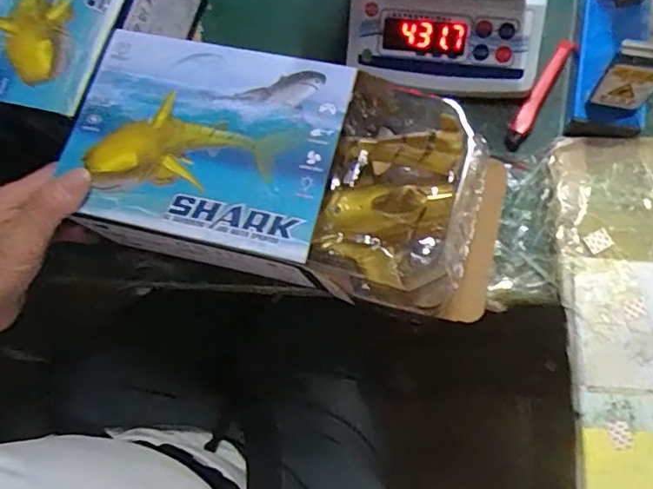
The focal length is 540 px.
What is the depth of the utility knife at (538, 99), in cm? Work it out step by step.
Opposite edges: (570, 40), (507, 149)
Physical span parallel to the image plane ≈ 11.8 cm
Span in pixels = √((570 − 507)² + (149 − 40)²) = 126 px
Depth = focal length × physical span / span in pixels = 540 × 11.8 / 126 = 50.6 cm
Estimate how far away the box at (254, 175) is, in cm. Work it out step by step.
Opposite edges: (78, 113), (500, 218)
Physical span parallel to the image plane ≈ 34.7 cm
Span in pixels = √((500 − 78)² + (218 − 113)²) = 435 px
Depth = focal length × physical span / span in pixels = 540 × 34.7 / 435 = 43.1 cm
